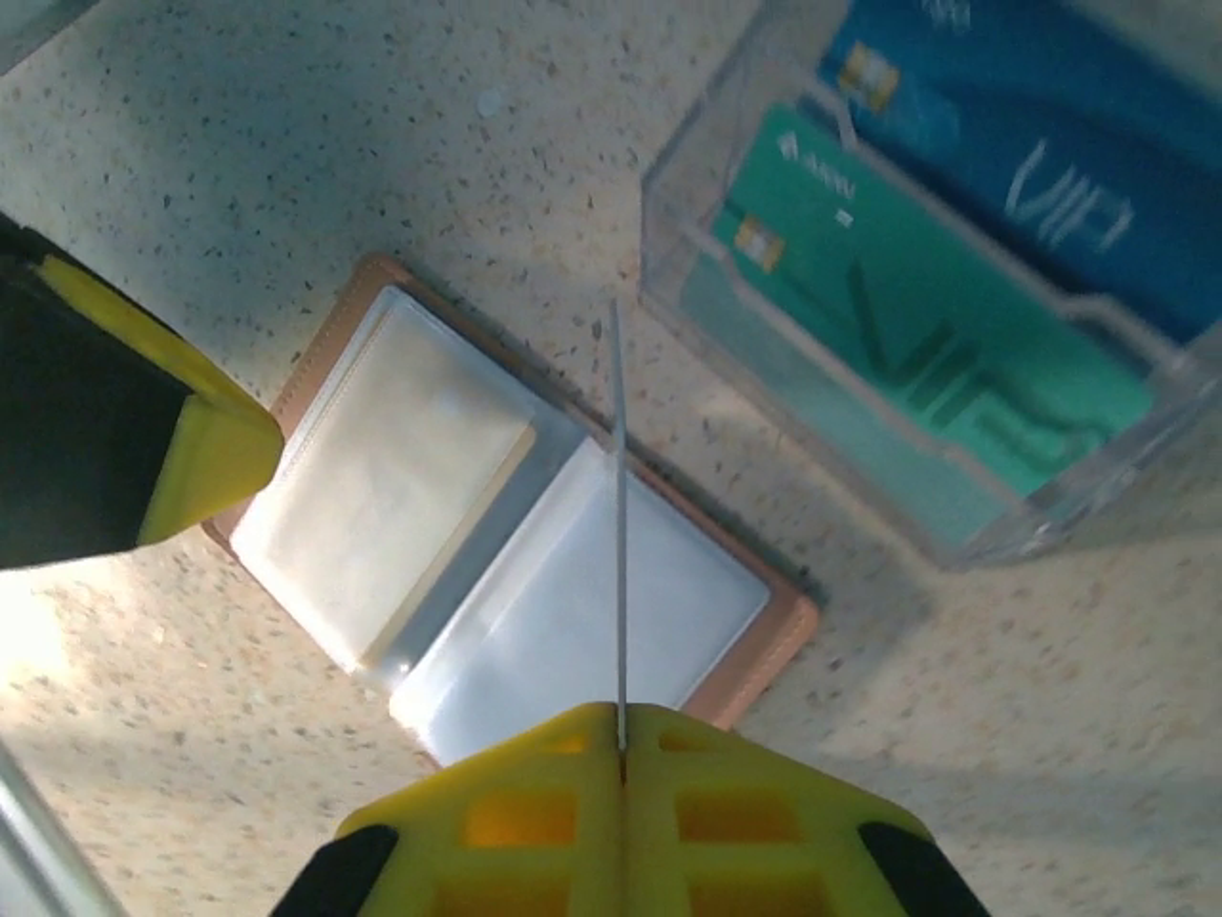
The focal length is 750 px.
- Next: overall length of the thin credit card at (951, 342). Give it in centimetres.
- close to 8.6 cm
